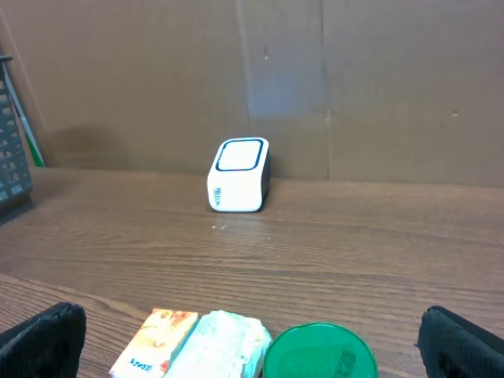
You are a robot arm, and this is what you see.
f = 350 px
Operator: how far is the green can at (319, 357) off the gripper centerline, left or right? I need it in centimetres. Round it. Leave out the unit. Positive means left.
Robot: -4
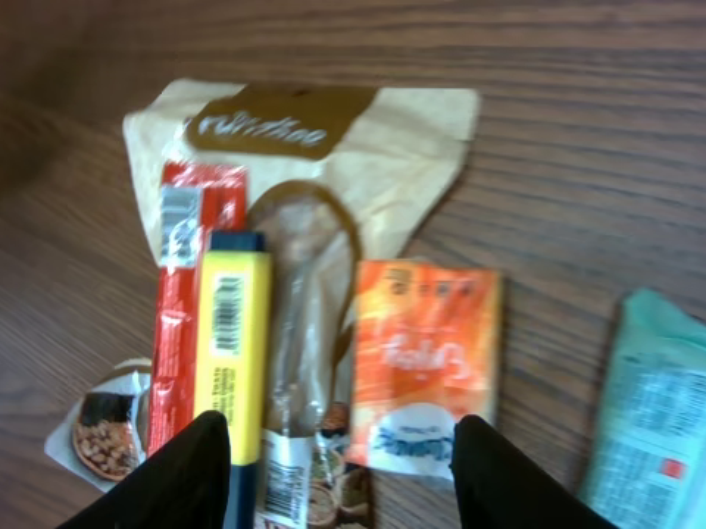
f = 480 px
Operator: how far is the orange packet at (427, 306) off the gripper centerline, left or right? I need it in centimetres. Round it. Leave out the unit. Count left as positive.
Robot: -3
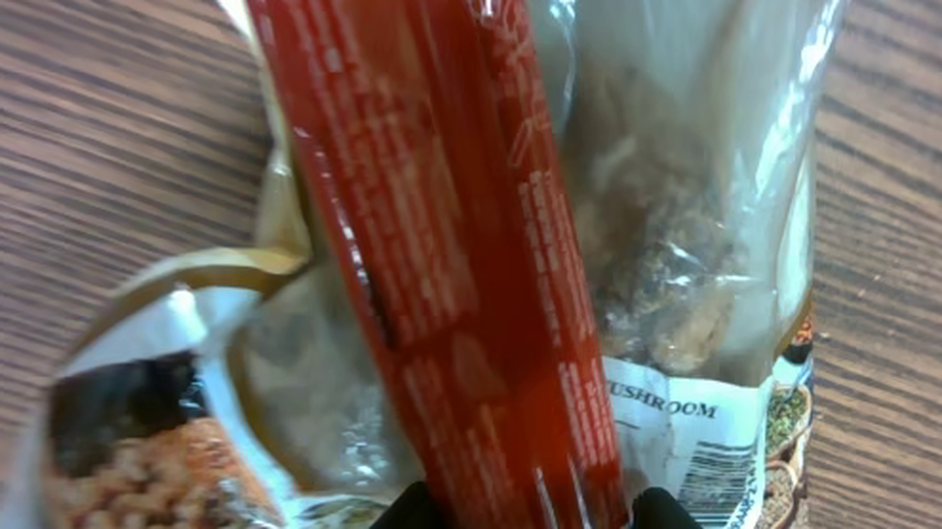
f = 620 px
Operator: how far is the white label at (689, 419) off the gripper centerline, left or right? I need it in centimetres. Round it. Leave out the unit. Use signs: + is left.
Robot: -2
